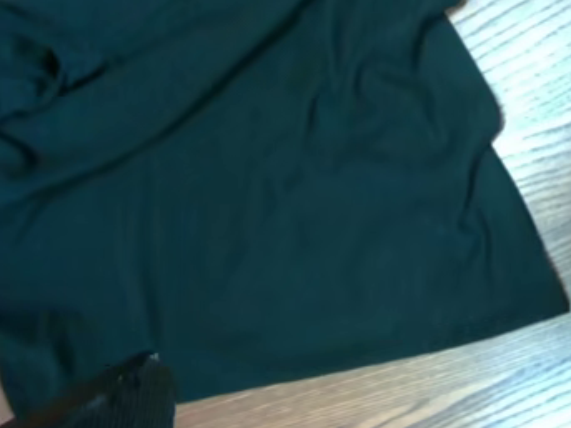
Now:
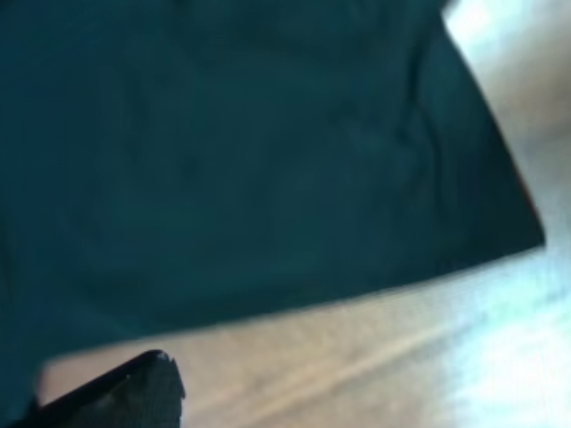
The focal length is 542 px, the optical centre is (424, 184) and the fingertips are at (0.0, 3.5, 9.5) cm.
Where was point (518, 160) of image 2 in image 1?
[547, 244]
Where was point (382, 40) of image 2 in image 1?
[450, 158]
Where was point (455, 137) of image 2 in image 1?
[500, 226]
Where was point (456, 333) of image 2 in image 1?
[499, 386]
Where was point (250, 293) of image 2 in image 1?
[338, 349]
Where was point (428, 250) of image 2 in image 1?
[479, 311]
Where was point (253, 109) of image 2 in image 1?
[355, 204]
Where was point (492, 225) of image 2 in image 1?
[528, 291]
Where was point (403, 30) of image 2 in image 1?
[465, 151]
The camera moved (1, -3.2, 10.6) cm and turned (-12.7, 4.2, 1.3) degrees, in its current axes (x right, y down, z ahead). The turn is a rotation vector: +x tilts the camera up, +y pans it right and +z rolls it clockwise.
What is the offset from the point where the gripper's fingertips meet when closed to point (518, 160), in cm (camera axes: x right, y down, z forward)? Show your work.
Match in image 1: (547, 244)
Lens distortion: small
With the camera's turn undone = (547, 244) rotated by (12.7, -4.2, -1.3) degrees = (506, 121)
Parallax in y = 121 − 160 = -39 px
Pixels from centre = 121 − 184 = -63 px
Depth = (focal length × move down − pixels from centre × move ahead) ÷ parallax = (542 × (-3.2) − (-63) × 10.6) ÷ (-39) = (-1734.4 − (-667.8)) ÷ (-39) = -1066.6 ÷ (-39) = 27.3 cm
Right of the camera = (x − centre x) × depth ÷ focal length = (518 − 424) × 27.3 ÷ 542 = 4.7 cm
Down from the camera = (y − centre y) × depth ÷ focal length = (160 − 184) × 27.3 ÷ 542 = -1.2 cm
From the fingertips = (right, down, depth) − fingertips = (4.7, -1.2, 27.3) − (0.0, 3.5, 9.5) = (4.7, -4.7, 17.8) cm
Would the fingertips close on that exact spot? no
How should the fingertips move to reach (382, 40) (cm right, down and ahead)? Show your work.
Match in image 1: (450, 158)
Lens distortion: small
With the camera's turn undone = (450, 158) rotated by (12.7, -4.2, -1.3) degrees = (408, 34)
Parallax in x = 408 − 382 = 26 px
Pixels from centre = 408 − 424 = -16 px
Depth = (focal length × move right − pixels from centre × move ahead) ÷ parallax = (542 × 1 − (-16) × 10.6) ÷ 26 = (542 − (-169.6)) ÷ 26 = 711.6 ÷ 26 = 27.4 cm
Right of the camera = (x − centre x) × depth ÷ focal length = (382 − 424) × 27.4 ÷ 542 = -2.1 cm
Down from the camera = (y − centre y) × depth ÷ focal length = (40 − 184) × 27.4 ÷ 542 = -7.3 cm
From the fingertips = (right, down, depth) − fingertips = (-2.1, -7.3, 27.4) − (0.0, 3.5, 9.5) = (-2.1, -10.8, 17.9) cm
Would the fingertips close on that exact spot? no
